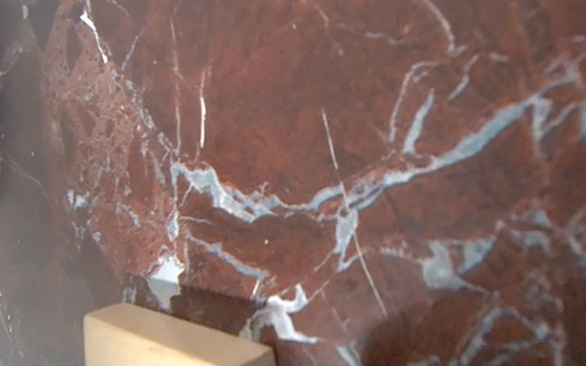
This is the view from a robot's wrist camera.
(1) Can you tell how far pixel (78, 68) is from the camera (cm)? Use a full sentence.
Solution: The distance from the camera to pixel (78, 68) comes out to 18.4 cm.
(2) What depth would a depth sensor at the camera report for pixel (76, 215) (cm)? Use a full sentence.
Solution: The distance from the camera to pixel (76, 215) comes out to 19.5 cm.
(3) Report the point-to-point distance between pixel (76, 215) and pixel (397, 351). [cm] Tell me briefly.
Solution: Going straight from pixel (76, 215) to pixel (397, 351) covers 15.0 cm.
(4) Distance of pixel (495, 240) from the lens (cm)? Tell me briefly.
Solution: The depth of pixel (495, 240) is 7.7 cm.
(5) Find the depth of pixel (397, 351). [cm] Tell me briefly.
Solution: From the lens, pixel (397, 351) is about 9.4 cm away.
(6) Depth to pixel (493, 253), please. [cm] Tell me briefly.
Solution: Pixel (493, 253) has a depth from the camera of 7.8 cm.
